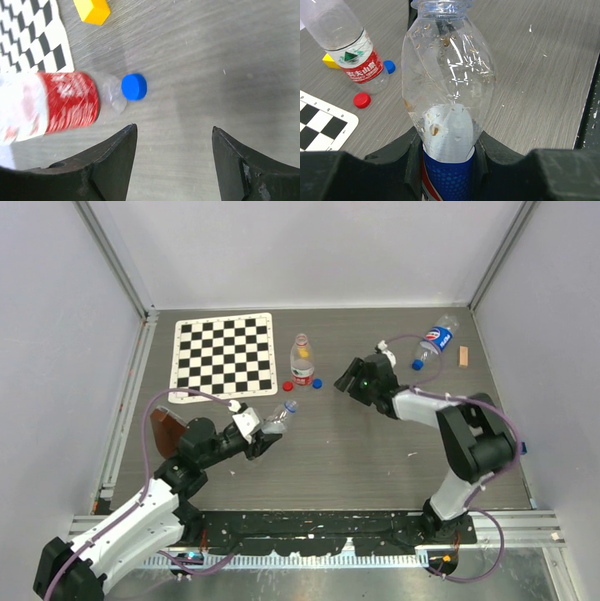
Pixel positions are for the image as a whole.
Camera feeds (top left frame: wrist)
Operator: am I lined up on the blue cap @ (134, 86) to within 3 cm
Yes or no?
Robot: No.
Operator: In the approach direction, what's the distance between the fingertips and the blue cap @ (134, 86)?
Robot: Around 7.1 cm.
